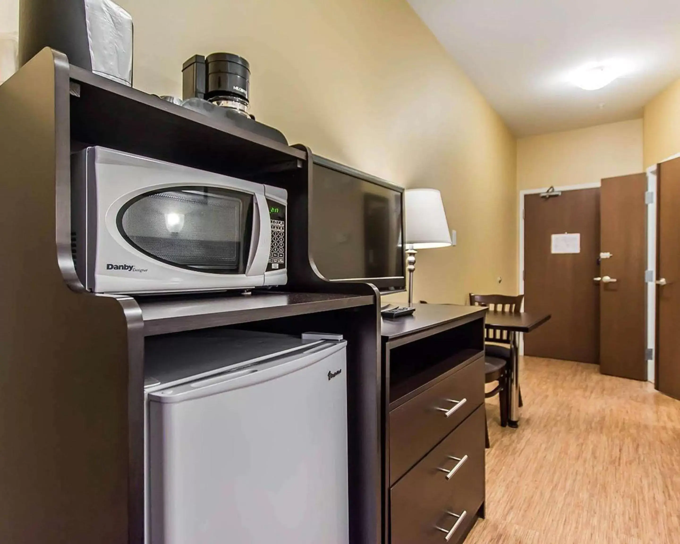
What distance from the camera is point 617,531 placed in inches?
67.1

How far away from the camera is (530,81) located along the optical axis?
3547mm

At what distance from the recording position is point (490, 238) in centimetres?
398

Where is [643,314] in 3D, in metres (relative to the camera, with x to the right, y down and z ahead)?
(2.85, 0.40, 3.93)

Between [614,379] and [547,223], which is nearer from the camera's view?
[614,379]

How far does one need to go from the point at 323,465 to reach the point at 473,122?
338cm

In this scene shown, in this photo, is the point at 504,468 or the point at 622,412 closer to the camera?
the point at 504,468

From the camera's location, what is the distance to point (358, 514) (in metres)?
1.05

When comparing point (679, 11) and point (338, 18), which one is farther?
point (679, 11)

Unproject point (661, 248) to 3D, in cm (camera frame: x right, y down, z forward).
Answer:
(272, -20, 354)

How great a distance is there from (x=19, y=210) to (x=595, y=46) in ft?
11.9

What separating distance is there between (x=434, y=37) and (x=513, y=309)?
2037 millimetres

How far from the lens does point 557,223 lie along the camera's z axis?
4.76m

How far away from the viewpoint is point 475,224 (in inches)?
141

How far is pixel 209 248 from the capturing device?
87cm

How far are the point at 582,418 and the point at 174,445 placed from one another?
3.16 metres

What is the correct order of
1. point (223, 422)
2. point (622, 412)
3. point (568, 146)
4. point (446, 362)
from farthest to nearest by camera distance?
point (568, 146) > point (622, 412) > point (446, 362) > point (223, 422)

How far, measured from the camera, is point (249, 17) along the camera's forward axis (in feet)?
4.72

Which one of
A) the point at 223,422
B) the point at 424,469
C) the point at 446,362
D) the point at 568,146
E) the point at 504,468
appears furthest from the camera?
the point at 568,146

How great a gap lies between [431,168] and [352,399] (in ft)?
6.77

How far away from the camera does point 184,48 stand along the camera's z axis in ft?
4.07

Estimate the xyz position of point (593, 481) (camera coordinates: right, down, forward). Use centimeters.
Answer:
(127, 105, 210)

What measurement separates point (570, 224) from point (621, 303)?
106 centimetres
